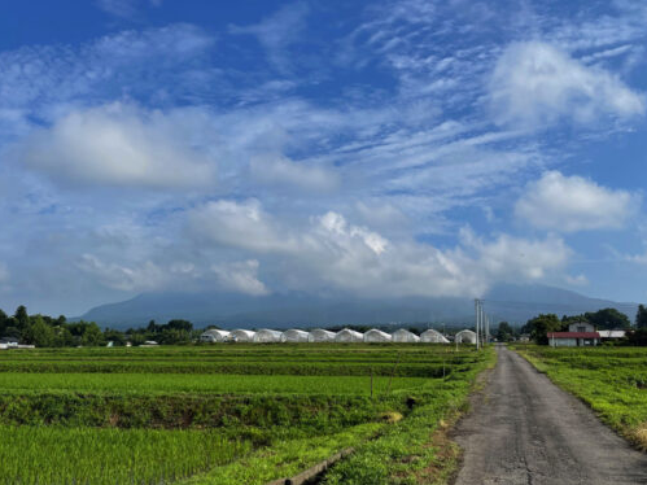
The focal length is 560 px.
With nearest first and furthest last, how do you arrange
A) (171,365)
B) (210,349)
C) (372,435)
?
(372,435) < (171,365) < (210,349)

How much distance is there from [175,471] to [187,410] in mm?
9552

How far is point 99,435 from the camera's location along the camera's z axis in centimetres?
1927

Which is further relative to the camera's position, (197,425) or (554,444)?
(197,425)

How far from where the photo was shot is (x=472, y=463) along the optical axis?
11.3 meters

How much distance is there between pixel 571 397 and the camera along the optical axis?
74.2ft

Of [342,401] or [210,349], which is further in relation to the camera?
[210,349]

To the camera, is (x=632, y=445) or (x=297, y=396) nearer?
(x=632, y=445)

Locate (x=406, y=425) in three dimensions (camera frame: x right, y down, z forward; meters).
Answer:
(2.41, 5.25, 16.00)

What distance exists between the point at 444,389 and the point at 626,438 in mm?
12032

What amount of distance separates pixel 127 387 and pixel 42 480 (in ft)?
56.5

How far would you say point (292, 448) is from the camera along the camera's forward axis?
16.5 m

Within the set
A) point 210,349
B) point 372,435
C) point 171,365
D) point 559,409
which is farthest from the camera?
point 210,349

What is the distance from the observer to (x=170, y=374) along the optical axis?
40.5 m

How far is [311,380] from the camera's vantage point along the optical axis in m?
34.4

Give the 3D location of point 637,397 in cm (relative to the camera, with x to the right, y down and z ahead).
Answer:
(1308, 648, 2245)

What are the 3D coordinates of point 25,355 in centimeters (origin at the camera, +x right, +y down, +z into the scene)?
(-3101, 1186, 6164)

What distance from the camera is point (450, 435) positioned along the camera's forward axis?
1468 cm

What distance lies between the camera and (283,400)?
24088 mm

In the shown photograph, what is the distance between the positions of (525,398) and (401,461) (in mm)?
13382

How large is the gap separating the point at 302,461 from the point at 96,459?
227 inches

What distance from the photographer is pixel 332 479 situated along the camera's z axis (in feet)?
31.4

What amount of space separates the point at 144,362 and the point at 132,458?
1445 inches
